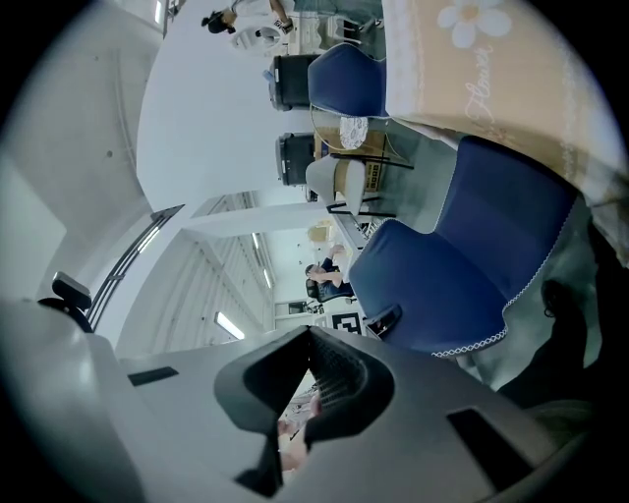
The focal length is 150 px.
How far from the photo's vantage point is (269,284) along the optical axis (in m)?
5.260

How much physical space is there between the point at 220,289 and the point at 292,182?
100.39 inches

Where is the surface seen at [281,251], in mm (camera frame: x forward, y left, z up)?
(5730, 1109, 157)

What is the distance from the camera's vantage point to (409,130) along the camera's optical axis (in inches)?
33.59

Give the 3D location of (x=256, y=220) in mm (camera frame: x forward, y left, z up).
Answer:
(1657, 630, 403)

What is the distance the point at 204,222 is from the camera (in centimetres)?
156.2

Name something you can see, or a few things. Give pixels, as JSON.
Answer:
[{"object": "chair", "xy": [473, 264]}]

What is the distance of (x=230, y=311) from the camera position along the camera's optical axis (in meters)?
3.035

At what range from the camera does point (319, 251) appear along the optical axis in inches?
244.18

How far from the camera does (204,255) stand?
236.8 cm

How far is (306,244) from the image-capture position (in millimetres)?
5787

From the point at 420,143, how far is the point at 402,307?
4.040 ft

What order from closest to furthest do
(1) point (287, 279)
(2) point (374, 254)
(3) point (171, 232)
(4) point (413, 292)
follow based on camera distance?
(4) point (413, 292) → (2) point (374, 254) → (3) point (171, 232) → (1) point (287, 279)

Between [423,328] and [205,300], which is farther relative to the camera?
[205,300]

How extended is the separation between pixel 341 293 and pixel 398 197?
4.164ft

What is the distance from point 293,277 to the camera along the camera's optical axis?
18.851 feet

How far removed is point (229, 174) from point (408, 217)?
8.101 feet

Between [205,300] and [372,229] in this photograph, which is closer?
[372,229]
